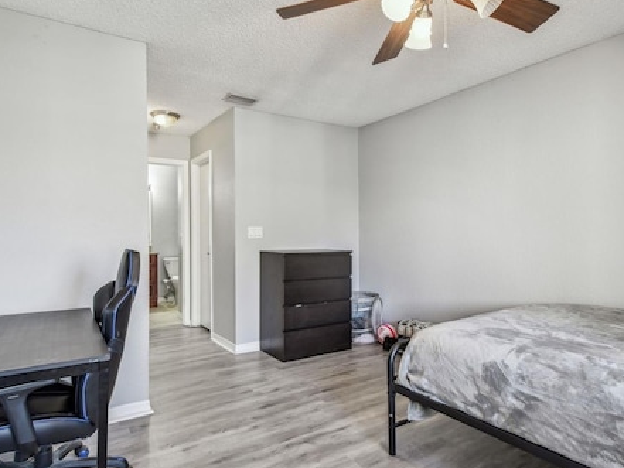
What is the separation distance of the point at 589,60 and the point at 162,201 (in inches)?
255

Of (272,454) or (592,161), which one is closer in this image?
(272,454)

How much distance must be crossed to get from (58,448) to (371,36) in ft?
10.5

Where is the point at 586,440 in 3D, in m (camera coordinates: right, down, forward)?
(1.03, 0.78, 1.49)

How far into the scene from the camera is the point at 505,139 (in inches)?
131

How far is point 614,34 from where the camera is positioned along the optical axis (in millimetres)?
2668

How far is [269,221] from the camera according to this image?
4201 millimetres

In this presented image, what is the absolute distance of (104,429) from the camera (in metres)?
1.46

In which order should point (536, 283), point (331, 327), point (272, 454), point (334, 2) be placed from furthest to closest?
point (331, 327) → point (536, 283) → point (272, 454) → point (334, 2)

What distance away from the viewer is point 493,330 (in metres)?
2.08

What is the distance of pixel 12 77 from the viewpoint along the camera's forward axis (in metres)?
2.23

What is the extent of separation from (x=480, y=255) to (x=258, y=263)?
216 cm

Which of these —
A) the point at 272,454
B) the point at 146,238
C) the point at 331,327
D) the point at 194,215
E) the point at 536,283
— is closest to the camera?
the point at 272,454

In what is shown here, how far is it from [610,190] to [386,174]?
84.3 inches

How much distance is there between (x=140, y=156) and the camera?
2.63m

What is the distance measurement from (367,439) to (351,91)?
9.35ft

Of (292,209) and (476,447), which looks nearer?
(476,447)

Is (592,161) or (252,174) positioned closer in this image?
(592,161)

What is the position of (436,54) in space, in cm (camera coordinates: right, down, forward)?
(91, -132, 290)

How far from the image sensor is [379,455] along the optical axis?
2.16m

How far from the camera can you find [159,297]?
6.92 metres

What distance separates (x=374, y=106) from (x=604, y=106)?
1.95m

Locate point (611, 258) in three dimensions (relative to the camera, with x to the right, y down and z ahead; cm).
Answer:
(203, 16, 272)
